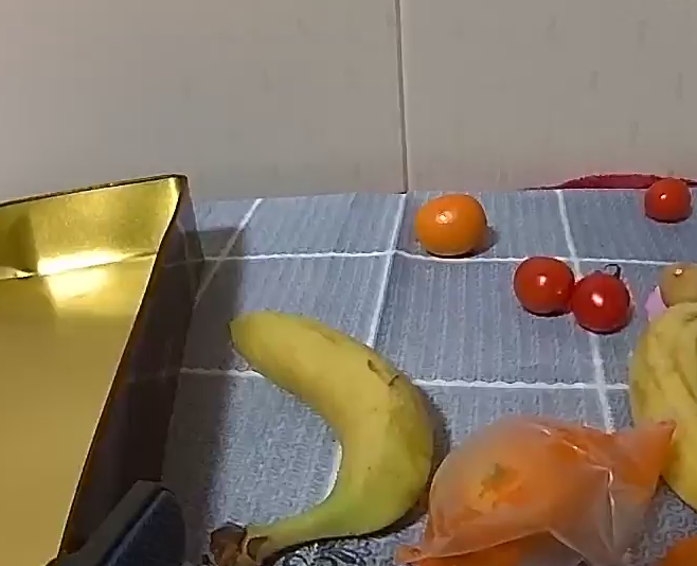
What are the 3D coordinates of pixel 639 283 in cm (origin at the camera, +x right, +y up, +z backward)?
(15.4, 0.0, -32.3)

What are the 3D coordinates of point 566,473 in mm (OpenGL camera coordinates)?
(60, -53, -169)

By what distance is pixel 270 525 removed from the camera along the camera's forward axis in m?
0.207

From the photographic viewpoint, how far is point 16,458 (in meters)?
0.262

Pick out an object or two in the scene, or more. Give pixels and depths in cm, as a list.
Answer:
- gold-lined tin tray (146, 316): 25.6 cm
- large banana (358, 411): 23.0 cm
- smaller banana (686, 401): 20.9 cm
- small brownish fruit (684, 281): 28.6 cm

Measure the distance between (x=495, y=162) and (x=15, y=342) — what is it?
346 mm

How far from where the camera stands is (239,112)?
476 millimetres

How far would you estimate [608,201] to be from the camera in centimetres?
40.1

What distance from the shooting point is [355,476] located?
210 mm

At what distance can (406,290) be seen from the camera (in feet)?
1.118

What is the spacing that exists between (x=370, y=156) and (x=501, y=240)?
0.142 m

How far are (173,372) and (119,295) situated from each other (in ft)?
0.329

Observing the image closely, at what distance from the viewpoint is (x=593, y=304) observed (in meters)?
0.288

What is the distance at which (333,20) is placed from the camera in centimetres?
42.9

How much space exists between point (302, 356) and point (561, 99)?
0.285 m

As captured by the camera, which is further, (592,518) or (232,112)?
(232,112)

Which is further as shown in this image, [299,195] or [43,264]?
[299,195]

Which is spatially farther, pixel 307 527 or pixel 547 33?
pixel 547 33
